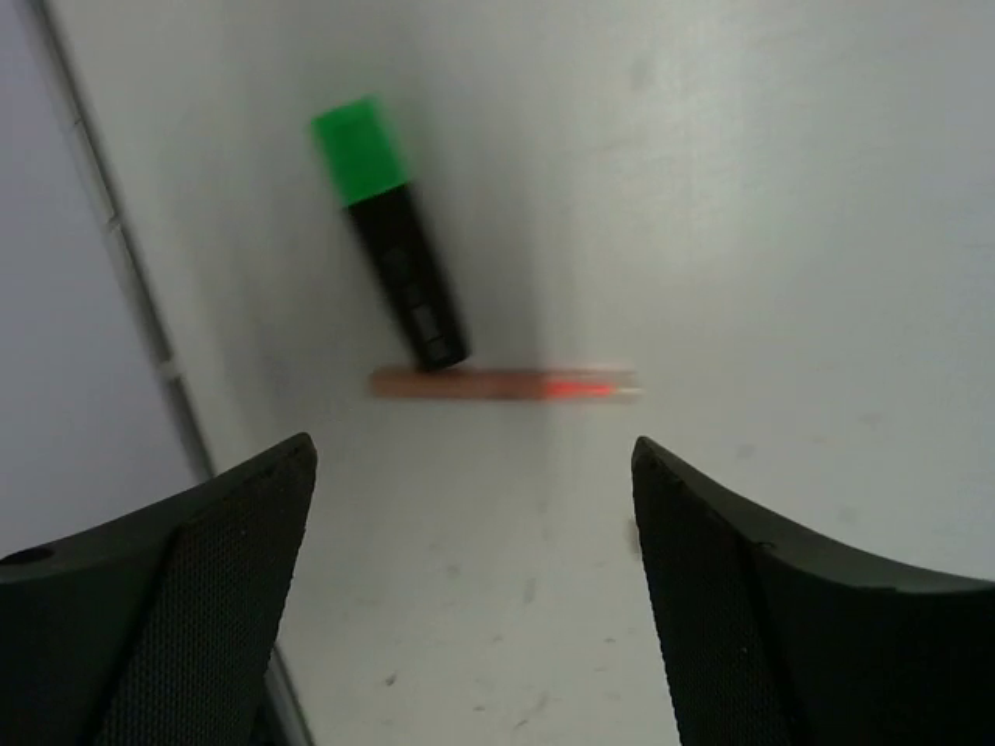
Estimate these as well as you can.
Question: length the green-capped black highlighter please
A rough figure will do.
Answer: 102mm.

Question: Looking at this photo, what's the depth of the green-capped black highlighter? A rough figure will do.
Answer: 210mm.

